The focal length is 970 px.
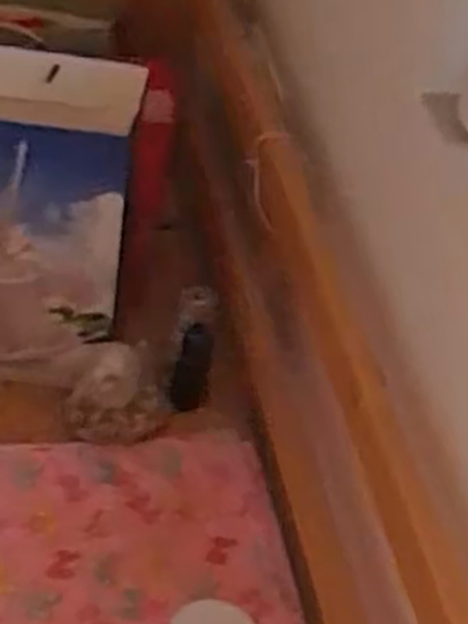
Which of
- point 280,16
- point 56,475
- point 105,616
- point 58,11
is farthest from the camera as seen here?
point 280,16

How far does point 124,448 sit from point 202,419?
0.092m

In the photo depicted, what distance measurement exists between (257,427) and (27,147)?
1.248 feet

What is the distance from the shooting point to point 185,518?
3.263 ft

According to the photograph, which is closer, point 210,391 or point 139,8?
point 210,391

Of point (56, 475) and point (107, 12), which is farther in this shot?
point (107, 12)

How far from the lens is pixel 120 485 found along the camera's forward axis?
3.320ft

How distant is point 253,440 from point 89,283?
24.3cm

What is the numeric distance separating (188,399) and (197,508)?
12.8cm

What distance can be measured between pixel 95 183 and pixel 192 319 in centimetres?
23.2

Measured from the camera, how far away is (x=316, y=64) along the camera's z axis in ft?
5.941

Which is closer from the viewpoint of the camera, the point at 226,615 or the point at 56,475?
the point at 226,615

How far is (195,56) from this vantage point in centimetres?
121.8

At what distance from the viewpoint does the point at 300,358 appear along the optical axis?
1026 mm

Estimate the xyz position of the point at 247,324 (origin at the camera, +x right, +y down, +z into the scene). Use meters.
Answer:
(0.014, 0.015, 1.060)

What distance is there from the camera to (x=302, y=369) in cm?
102.3

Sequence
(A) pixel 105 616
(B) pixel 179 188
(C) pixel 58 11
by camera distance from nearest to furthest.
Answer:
(A) pixel 105 616, (C) pixel 58 11, (B) pixel 179 188

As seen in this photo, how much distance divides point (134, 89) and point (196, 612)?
1.668ft

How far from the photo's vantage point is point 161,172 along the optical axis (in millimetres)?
1307

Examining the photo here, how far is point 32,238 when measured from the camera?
0.955 metres

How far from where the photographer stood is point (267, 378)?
1049mm

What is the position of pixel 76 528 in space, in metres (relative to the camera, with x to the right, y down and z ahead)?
(-0.160, 0.219, 0.958)

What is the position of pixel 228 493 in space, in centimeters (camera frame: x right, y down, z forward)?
(-0.6, 19.4, 102.3)
